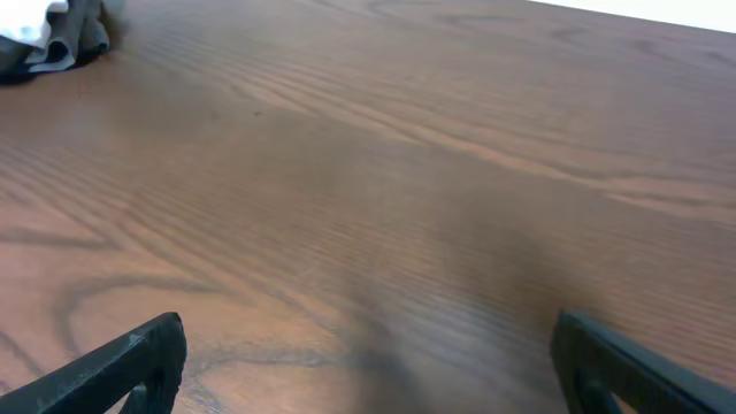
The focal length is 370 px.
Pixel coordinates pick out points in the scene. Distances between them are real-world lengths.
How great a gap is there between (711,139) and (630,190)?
0.115m

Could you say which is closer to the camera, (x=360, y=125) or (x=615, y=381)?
(x=615, y=381)

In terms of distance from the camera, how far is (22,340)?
21.2cm

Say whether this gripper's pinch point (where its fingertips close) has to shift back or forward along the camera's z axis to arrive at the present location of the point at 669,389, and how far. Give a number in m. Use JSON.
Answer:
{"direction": "back", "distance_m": 0.034}

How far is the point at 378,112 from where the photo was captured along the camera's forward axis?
34.8cm

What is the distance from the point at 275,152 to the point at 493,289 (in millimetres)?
200

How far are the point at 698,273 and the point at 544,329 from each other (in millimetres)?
119

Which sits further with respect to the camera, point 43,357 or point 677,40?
point 677,40

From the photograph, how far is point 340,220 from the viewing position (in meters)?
0.268

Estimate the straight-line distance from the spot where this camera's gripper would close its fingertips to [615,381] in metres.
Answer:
0.054

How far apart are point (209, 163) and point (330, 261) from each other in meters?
0.139

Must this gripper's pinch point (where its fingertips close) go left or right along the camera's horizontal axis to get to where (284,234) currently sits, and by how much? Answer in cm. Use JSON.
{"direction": "left", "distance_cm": 5.6}

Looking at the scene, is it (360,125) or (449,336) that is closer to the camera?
(449,336)

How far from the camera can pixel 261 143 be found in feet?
1.051

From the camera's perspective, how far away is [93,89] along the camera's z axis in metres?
0.372

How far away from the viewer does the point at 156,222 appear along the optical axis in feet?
0.875

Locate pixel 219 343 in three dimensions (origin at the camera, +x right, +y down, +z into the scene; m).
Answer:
(-0.083, 0.079, 0.213)

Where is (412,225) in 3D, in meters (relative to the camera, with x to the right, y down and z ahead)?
(0.034, 0.015, 0.266)

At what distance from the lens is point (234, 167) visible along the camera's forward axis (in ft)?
0.991

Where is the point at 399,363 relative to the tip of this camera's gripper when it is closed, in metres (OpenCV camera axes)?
(0.020, 0.053, 0.111)

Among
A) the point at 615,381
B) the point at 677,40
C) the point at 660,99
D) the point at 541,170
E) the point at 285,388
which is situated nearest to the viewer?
the point at 615,381

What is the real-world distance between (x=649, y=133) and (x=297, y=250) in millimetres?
326

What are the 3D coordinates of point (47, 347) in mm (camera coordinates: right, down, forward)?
(-180, 81, 210)

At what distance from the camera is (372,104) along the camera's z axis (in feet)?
1.168

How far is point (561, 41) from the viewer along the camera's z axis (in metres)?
0.436

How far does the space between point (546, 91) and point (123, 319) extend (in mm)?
403

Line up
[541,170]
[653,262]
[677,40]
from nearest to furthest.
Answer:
[653,262] < [541,170] < [677,40]
